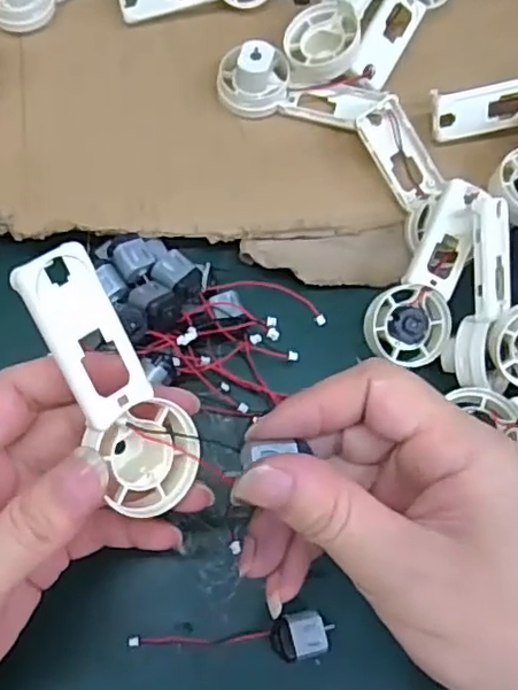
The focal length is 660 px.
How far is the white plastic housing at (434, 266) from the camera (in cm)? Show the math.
Edges: (478, 188), (387, 360)
True size ≈ 9.6 cm
Size in the image = sqrt((478 - 387)^2 + (360 - 188)^2) = 195 px
Distance = focal length * true size / size in the image = 660 * 9.6 / 195 = 32.5 cm
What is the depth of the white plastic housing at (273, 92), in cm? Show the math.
Edges: (218, 67), (355, 127)
True size ≈ 8.1 cm
Size in the image = sqrt((355 - 218)^2 + (127 - 67)^2) = 150 px
Distance = focal length * true size / size in the image = 660 * 8.1 / 150 = 35.6 cm
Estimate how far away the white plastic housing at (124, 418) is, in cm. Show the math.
Edges: (55, 248), (171, 511)
True size ≈ 9.5 cm
Size in the image = sqrt((171 - 55)^2 + (511 - 248)^2) = 287 px
Distance = focal length * true size / size in the image = 660 * 9.5 / 287 = 21.8 cm
